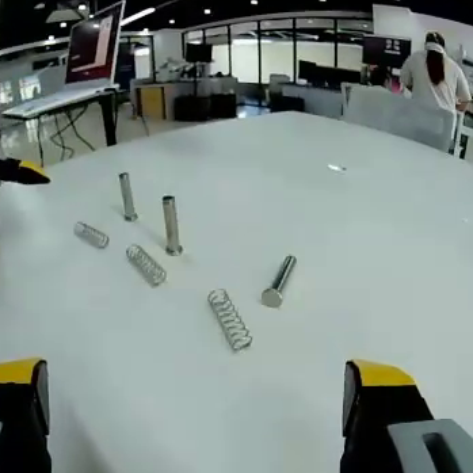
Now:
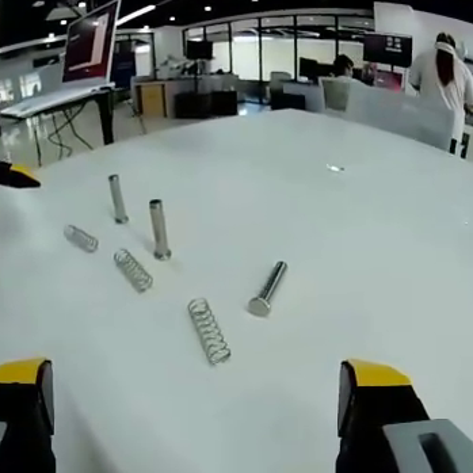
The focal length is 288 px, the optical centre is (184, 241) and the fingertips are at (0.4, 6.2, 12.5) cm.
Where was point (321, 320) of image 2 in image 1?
[331, 311]
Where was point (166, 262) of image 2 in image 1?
[177, 257]
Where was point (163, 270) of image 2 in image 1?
[175, 265]
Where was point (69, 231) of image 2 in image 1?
[79, 228]
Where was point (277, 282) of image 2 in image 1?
[287, 275]
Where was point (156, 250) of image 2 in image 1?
[168, 245]
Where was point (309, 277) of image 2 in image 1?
[315, 272]
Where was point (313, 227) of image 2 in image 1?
[318, 223]
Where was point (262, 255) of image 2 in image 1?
[271, 250]
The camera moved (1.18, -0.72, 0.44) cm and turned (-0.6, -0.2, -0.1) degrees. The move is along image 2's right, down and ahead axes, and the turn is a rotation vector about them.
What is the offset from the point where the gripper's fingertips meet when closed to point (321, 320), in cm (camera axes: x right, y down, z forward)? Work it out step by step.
Match in image 1: (331, 311)
Lens distortion: too large to triangulate
Estimated depth: about 19.7 cm
Right of the camera: about 10.5 cm
Down from the camera: about 6.1 cm
From the fingertips = (right, down, depth) - fingertips = (10.5, 6.1, 19.7) - (0.4, 6.2, 12.5) = (10.1, -0.1, 7.2) cm
Between the fingers? no
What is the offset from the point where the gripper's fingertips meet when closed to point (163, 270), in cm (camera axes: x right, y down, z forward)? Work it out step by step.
Match in image 1: (175, 265)
Lens distortion: small
Corrected for the turn = (175, 265) rotated by (0.6, 0.2, 0.1) degrees = (176, 262)
Disparity in x = 176 - 163 = 13 px
Pixels from centre = 176 - 184 = -8 px
Depth = (focal length * move right - pixels from centre * move ahead) / disparity = (288 * 1.18 - (-8) * 0.44) / 13 = (339.84 - (-3.52)) / 13 = 343.36 / 13 = 26.4 cm
Right of the camera = (x - centre x) * depth / focal length = (163 - 184) * 26.4 / 288 = -1.9 cm
Down from the camera = (y - centre y) * depth / focal length = (270 - 241) * 26.4 / 288 = 2.7 cm
From the fingertips = (right, down, depth) - fingertips = (-1.9, 2.7, 26.4) - (0.4, 6.2, 12.5) = (-2.3, -3.5, 13.9) cm
Between the fingers? no
